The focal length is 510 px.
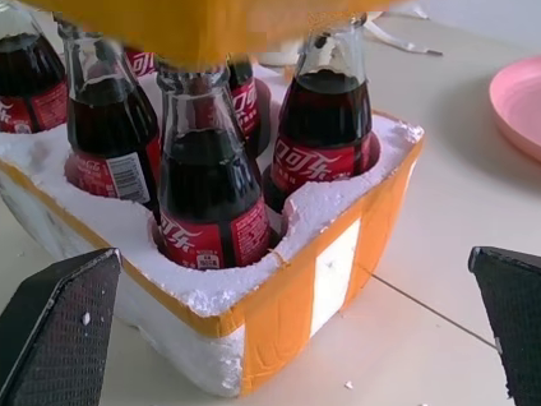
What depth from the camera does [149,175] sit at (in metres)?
0.263

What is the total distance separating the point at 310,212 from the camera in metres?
0.238

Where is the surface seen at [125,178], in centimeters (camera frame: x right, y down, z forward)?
(-7.4, -1.3, 25.5)

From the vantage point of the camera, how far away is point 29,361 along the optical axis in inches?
2.33

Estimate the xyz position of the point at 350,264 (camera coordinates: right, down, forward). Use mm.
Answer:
(42, 34, 275)

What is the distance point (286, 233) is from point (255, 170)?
1.34 inches

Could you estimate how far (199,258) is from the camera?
22.0 cm

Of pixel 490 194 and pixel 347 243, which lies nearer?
pixel 347 243

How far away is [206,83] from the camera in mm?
184

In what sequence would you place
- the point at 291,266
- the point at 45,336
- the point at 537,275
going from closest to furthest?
the point at 45,336 → the point at 537,275 → the point at 291,266

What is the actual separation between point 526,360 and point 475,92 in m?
0.465

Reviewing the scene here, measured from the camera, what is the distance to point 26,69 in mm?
287

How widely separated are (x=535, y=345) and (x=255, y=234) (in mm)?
148

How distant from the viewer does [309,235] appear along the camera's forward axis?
0.737 ft

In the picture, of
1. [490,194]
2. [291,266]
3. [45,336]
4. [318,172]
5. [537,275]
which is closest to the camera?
[45,336]

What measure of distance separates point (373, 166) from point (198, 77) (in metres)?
0.119

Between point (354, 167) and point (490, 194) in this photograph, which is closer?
point (354, 167)

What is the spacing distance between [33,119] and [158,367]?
167mm

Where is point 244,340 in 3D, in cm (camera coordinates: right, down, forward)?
(-1.1, 5.9, 21.4)

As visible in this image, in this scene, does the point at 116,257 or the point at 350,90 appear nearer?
the point at 116,257

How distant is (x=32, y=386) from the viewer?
0.059m

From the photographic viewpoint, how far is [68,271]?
7.7cm

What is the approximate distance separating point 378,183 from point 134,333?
0.544 ft
